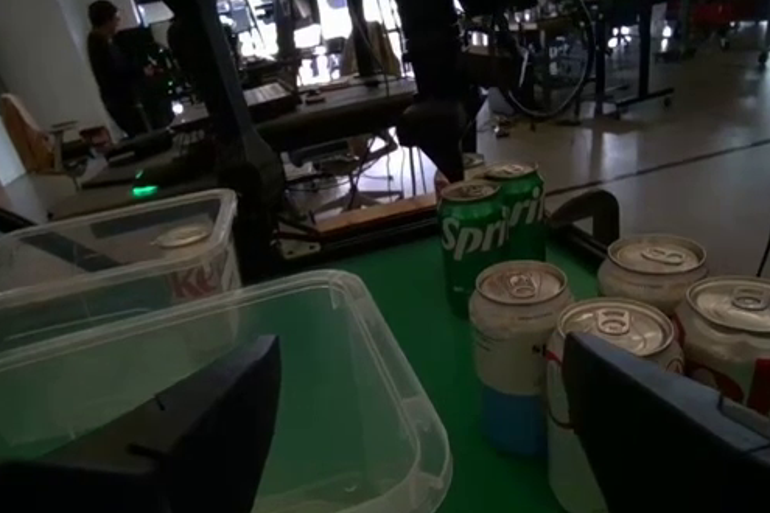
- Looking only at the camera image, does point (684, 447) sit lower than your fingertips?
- Yes
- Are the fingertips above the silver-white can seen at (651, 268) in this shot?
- No
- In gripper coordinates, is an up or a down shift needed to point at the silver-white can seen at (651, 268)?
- Down
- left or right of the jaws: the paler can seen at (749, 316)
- Right
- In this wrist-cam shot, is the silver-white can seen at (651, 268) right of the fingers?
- Yes
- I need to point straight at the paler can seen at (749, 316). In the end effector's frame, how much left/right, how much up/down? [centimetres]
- 17.9 cm to the right and 5.2 cm down
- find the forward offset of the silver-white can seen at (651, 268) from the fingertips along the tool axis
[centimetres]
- Approx. 18.9 cm
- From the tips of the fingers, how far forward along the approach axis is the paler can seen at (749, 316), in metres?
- Approx. 0.128 m
